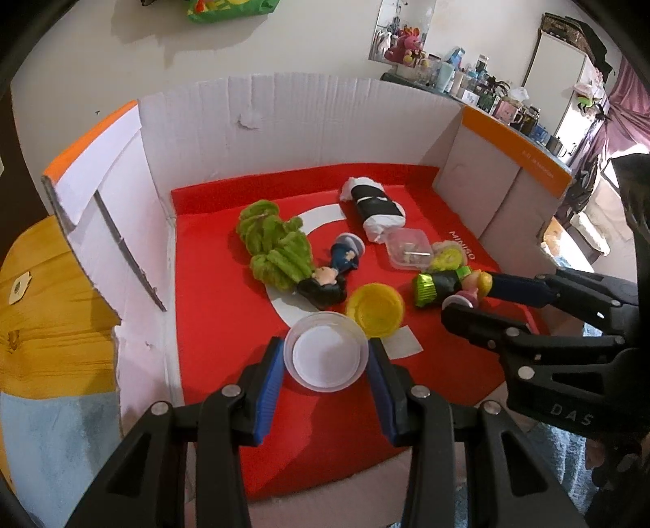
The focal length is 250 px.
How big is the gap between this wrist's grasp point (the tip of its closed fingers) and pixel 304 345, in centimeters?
1.3

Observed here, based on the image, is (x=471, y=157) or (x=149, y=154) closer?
(x=149, y=154)

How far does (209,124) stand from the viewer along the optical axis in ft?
0.427

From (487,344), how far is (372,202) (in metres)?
0.130

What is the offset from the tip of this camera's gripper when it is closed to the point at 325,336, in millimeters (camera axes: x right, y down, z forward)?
(0, -6, -4)

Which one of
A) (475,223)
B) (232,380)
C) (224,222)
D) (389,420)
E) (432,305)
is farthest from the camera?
(475,223)

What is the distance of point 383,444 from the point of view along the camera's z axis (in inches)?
3.92

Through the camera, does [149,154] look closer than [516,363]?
No

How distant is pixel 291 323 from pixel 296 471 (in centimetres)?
7.9

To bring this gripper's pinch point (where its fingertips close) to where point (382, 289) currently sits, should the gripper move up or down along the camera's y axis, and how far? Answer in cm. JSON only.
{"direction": "up", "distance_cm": 3.0}

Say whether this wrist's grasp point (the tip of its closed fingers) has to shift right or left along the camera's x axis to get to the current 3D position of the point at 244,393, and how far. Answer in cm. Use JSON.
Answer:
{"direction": "left", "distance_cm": 2.8}

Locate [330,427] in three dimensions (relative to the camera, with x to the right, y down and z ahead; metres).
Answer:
(0.002, 0.070, 0.105)

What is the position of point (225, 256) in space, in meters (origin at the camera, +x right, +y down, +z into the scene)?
(-0.068, -0.017, 0.159)

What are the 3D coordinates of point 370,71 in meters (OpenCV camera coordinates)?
(0.212, -0.993, 0.854)

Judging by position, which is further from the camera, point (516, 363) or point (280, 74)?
point (280, 74)

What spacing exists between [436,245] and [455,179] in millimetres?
105

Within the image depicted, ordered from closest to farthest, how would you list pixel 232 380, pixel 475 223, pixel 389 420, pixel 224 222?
pixel 389 420, pixel 232 380, pixel 224 222, pixel 475 223

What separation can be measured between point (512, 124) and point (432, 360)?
1.454m

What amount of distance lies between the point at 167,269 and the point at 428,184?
0.851 ft

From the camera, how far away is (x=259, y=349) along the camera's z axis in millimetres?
126

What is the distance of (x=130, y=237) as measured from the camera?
0.094 meters

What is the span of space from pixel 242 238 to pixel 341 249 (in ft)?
0.203

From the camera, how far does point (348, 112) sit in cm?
16.1

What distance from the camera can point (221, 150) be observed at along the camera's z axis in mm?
149

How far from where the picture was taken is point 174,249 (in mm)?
158

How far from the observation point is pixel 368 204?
0.182 m

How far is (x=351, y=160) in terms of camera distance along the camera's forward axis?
19.7 cm
